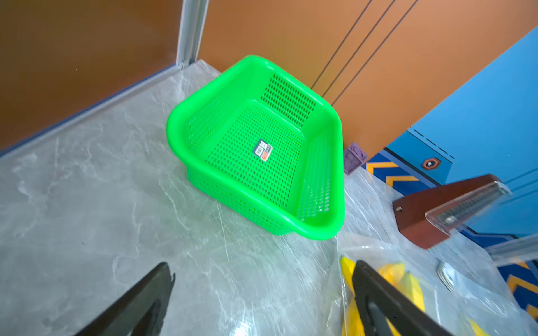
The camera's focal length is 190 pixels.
The fingertips would come level with the green basket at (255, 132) after a forward move of 35.4 centimetres.
To line the gripper up with the green basket, it needs to move 1.9 centimetres left.
